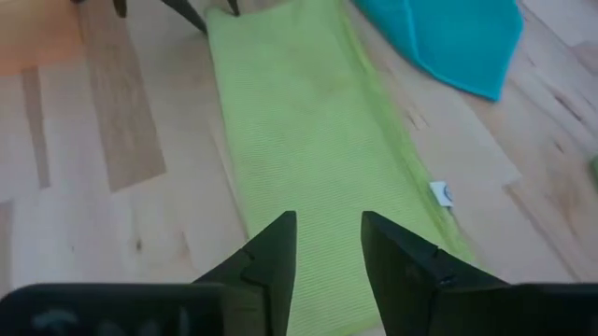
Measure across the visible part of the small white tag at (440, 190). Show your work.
Actual size ≈ 2.1 cm
Edge pixels: (436, 181), (449, 206)
Size in pixels = sqrt((449 - 436)^2 + (206 - 181)^2) = 28 px
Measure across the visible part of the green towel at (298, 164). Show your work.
Actual size ≈ 14.9 cm
Edge pixels: (237, 189), (401, 124)
Size in pixels = sqrt((401 - 237)^2 + (189 - 124)^2) = 176 px
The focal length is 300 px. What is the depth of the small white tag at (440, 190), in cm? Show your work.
Distance from the camera = focal length * actual size / size in pixels = 300 * 2.1 / 28 = 22.5 cm
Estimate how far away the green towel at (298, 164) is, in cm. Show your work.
Distance from the camera = focal length * actual size / size in pixels = 300 * 14.9 / 176 = 25.4 cm
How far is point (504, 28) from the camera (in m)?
0.30
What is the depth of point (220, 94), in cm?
27.4
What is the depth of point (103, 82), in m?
0.28
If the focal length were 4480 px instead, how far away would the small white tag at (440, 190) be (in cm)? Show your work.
Distance from the camera = focal length * actual size / size in pixels = 4480 * 2.1 / 28 = 336.0 cm
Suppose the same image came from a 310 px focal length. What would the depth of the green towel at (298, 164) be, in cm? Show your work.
Distance from the camera = focal length * actual size / size in pixels = 310 * 14.9 / 176 = 26.2 cm
